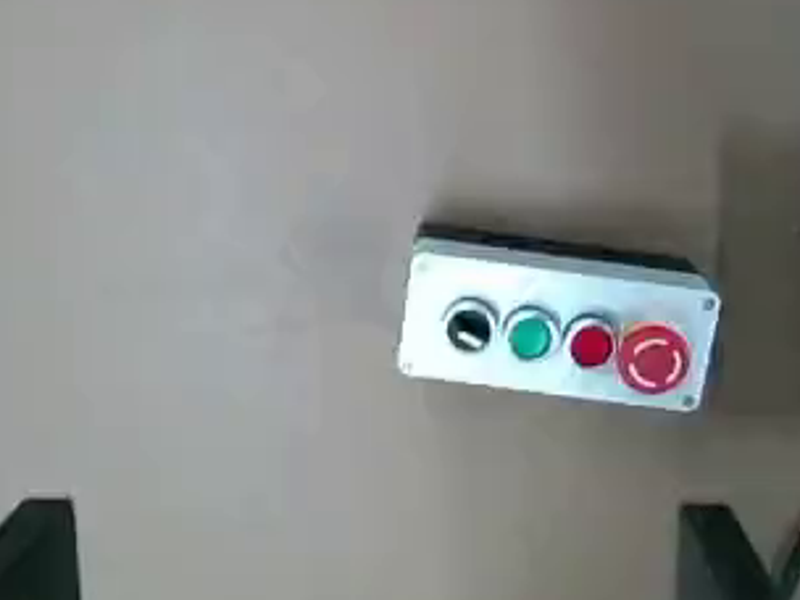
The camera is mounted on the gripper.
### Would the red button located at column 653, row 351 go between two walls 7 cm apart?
Yes

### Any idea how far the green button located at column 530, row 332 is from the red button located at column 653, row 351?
~6.6 cm

